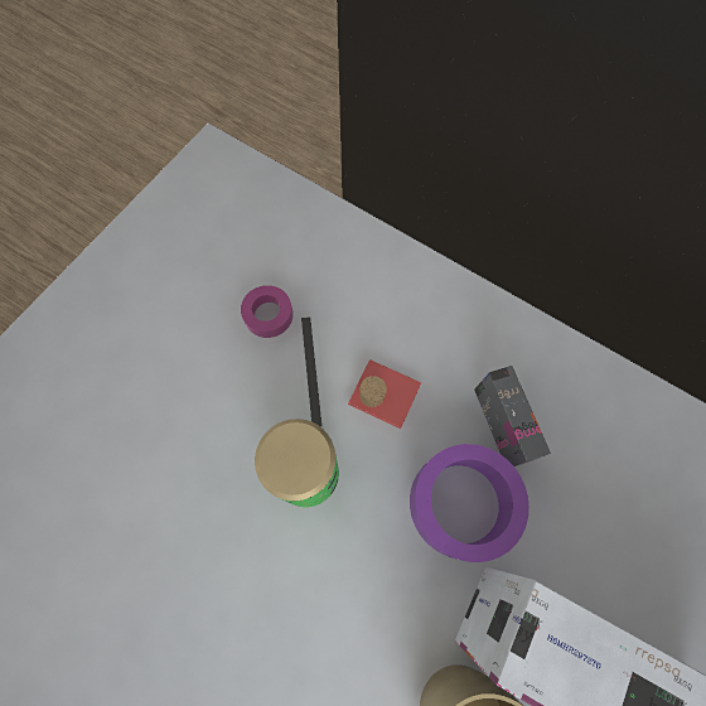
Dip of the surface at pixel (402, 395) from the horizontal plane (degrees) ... 0 degrees
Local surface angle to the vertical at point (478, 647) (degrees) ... 0 degrees
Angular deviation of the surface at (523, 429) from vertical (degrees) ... 90 degrees
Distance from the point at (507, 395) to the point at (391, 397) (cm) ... 12.1 centimetres
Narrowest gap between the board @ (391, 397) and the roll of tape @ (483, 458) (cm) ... 4.4 centimetres
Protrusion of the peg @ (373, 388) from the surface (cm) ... 2.4 centimetres
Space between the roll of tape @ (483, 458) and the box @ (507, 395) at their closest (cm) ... 0.7 centimetres
